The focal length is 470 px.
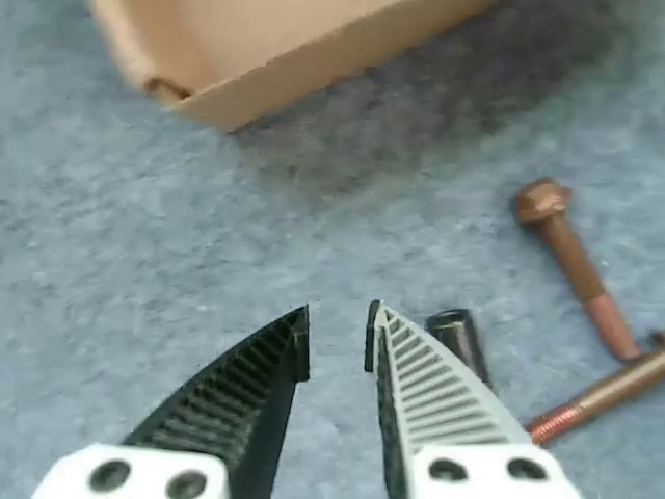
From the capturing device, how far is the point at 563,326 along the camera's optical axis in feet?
0.57

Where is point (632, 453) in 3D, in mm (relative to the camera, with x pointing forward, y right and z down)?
(177, 114, 77)

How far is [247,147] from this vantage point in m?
0.17

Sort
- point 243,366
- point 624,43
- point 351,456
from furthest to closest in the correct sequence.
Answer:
point 351,456 > point 624,43 > point 243,366

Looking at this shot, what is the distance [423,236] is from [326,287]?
41mm

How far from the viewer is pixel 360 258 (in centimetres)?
17.6

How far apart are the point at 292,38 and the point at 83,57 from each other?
0.259ft

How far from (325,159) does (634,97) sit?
10.9cm

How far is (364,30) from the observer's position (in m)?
0.12

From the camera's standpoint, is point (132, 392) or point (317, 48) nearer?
point (317, 48)

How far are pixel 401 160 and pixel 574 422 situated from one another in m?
0.11

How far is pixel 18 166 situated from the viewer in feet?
0.60

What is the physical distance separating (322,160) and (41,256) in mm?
117

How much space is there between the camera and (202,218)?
0.18 meters

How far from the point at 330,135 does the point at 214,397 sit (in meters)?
0.11

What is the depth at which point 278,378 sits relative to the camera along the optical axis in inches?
4.11

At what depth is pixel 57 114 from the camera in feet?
0.58

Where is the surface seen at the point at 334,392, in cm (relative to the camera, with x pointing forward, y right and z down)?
(18.3, 0.1, 5.6)

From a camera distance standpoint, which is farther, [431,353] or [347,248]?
[347,248]

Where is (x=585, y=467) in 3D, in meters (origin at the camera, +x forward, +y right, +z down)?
(0.179, 0.097, 0.083)

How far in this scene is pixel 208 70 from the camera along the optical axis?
0.16m

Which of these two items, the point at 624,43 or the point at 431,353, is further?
the point at 624,43

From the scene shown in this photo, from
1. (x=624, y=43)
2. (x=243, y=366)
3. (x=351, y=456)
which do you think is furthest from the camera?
(x=351, y=456)
